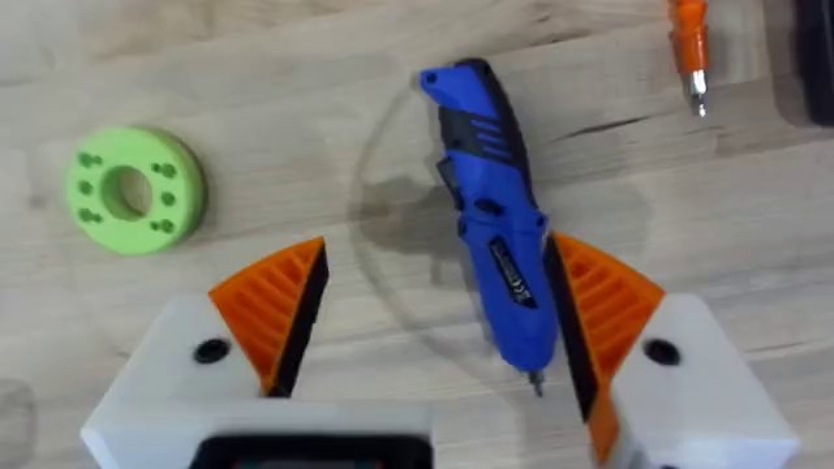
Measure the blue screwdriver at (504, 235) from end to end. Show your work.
Physical size ≈ 19.6 cm
Endpoints: (453, 66), (544, 366)
Apparent size = √((544 − 453)² + (366 − 66)²) = 313 px
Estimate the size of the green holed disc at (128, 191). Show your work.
Physical size ≈ 9.1 cm
Endpoints: (67, 191), (202, 191)
Apparent size = 202 − 67 = 135 px
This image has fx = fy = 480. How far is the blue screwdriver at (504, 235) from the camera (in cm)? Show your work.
Depth = focal length × physical size ÷ apparent size = 480 × 19.6 ÷ 313 = 30.1 cm
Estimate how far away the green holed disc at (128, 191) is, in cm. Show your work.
Depth = focal length × physical size ÷ apparent size = 480 × 9.1 ÷ 135 = 32.4 cm
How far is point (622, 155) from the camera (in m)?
0.316
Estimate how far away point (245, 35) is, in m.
0.315
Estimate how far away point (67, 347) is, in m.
0.368
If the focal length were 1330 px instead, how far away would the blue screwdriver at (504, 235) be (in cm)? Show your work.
Depth = focal length × physical size ÷ apparent size = 1330 × 19.6 ÷ 313 = 83.3 cm
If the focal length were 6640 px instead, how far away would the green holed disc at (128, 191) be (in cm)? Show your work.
Depth = focal length × physical size ÷ apparent size = 6640 × 9.1 ÷ 135 = 447.6 cm
